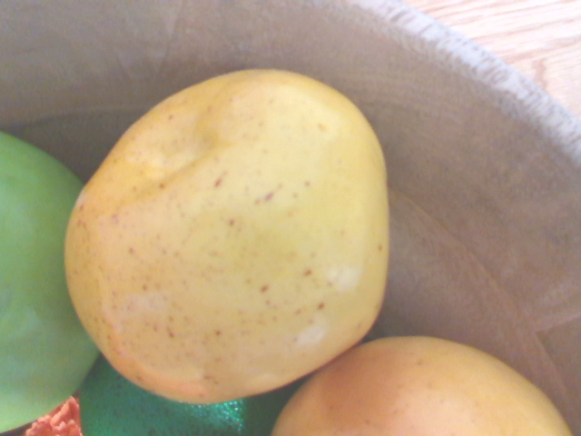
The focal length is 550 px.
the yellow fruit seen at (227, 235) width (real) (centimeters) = 7.0
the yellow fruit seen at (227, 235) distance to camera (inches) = 3.9
